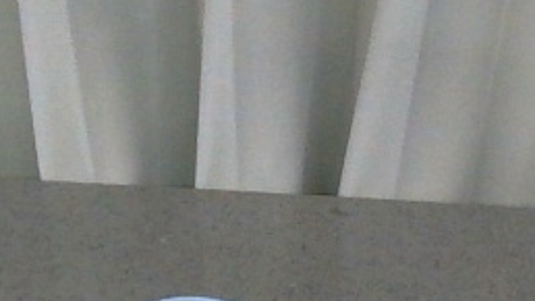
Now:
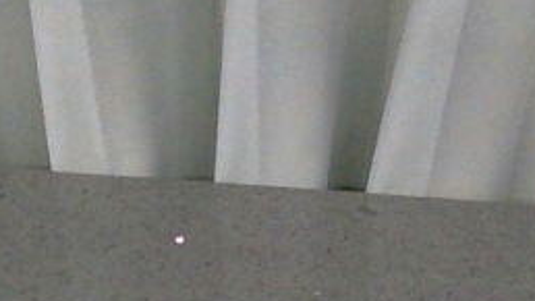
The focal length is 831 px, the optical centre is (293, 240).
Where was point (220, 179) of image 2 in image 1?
[201, 186]
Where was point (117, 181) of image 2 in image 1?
[103, 189]
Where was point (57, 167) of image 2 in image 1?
[46, 176]
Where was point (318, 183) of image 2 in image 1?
[293, 189]
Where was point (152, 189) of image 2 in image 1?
[136, 196]
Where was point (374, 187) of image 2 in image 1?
[346, 191]
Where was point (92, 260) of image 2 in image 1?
[80, 258]
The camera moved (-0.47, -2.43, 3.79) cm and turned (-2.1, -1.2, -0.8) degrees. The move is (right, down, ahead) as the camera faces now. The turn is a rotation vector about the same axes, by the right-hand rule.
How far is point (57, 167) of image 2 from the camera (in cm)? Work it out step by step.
Same point in image 1: (46, 176)
Lens distortion: small
With the camera's turn undone = (46, 176) rotated by (2.1, 1.2, 0.8) degrees = (65, 142)
Disparity in y = 142 - 167 = -25 px
Pixels from centre = 142 - 240 = -98 px
Depth = (focal length * move down - pixels from centre * move ahead) / disparity = (831 * (-2.43) - (-98) * 3.79) / (-25) = (-2019.33 - (-371.42)) / (-25) = -1647.91 / (-25) = 65.9 cm
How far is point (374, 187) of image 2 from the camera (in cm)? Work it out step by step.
Same point in image 1: (346, 191)
Lens distortion: small
With the camera's turn undone = (346, 191) rotated by (2.1, 1.2, 0.8) degrees = (365, 161)
Disparity in y = 161 - 187 = -26 px
Pixels from centre = 161 - 240 = -79 px
Depth = (focal length * move down - pixels from centre * move ahead) / disparity = (831 * (-2.43) - (-79) * 3.79) / (-26) = (-2019.33 - (-299.41)) / (-26) = -1719.92 / (-26) = 66.2 cm
